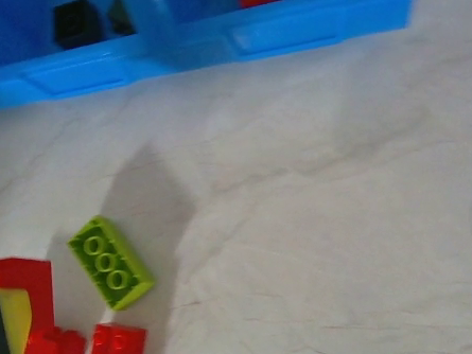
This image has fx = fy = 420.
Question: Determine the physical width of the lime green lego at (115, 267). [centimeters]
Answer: 3.5

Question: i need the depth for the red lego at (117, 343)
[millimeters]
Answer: 282

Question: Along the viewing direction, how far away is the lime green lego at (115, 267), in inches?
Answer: 11.6

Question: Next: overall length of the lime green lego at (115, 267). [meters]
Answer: 0.067

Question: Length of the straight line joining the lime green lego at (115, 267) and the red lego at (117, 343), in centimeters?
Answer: 5.3

